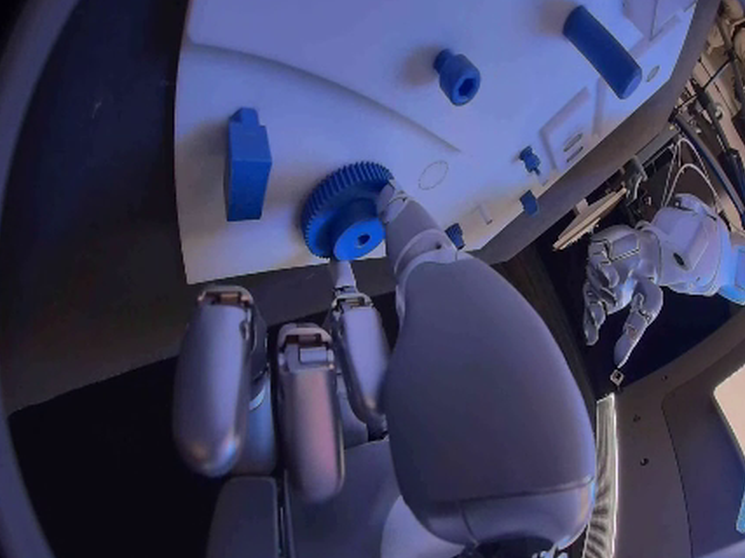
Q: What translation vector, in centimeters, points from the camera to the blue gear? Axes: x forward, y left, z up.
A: (11.2, 3.2, 3.3)
